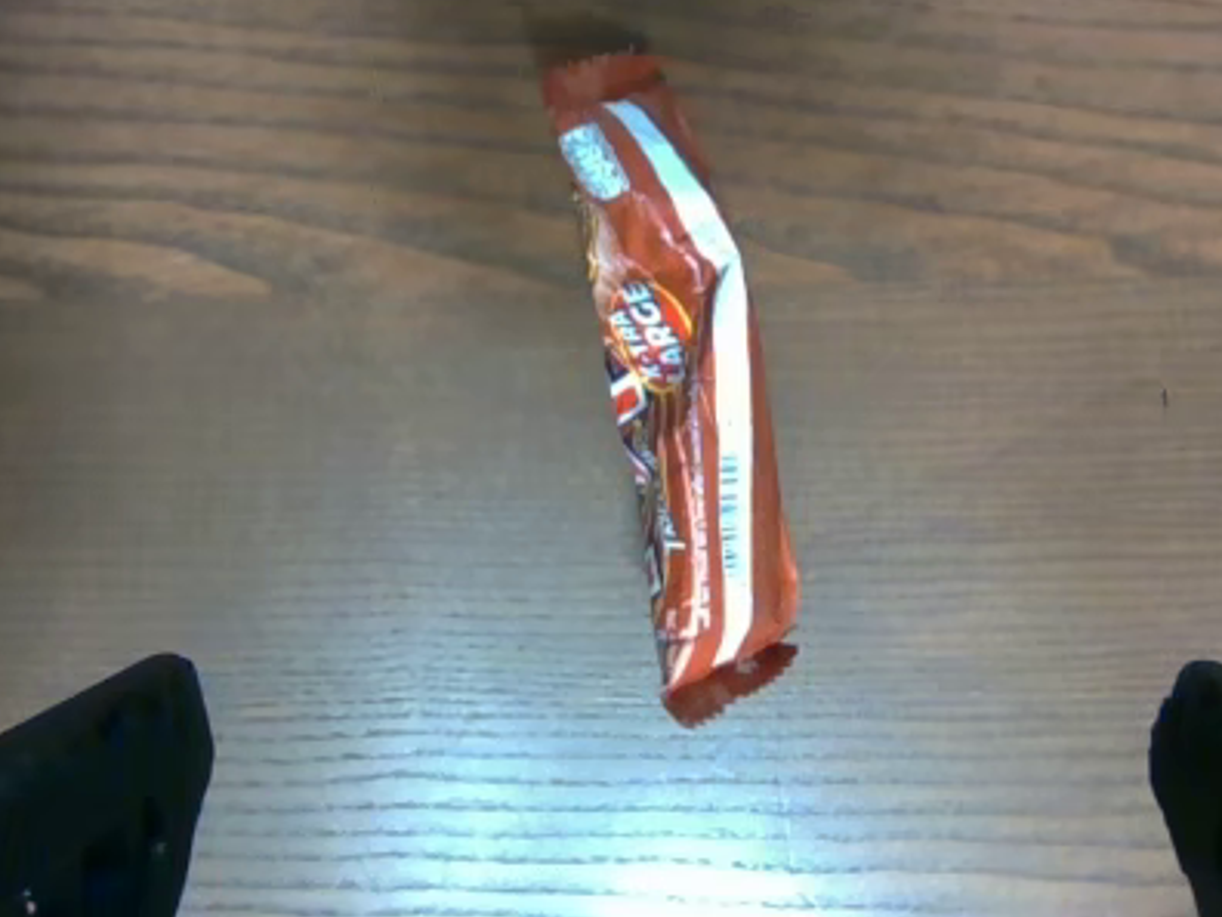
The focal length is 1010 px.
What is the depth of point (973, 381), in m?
0.292
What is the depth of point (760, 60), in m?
0.289
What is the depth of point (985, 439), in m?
0.291
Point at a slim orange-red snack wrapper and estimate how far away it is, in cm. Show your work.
Position in the image: (661, 257)
Endpoints: (620, 55), (746, 694)
Apparent span = sqrt((746 - 620)^2 + (694 - 55)^2) = 651 px
True span ≈ 16.8 cm
Depth = focal length * true span / apparent span = 1010 * 16.8 / 651 = 26.1 cm
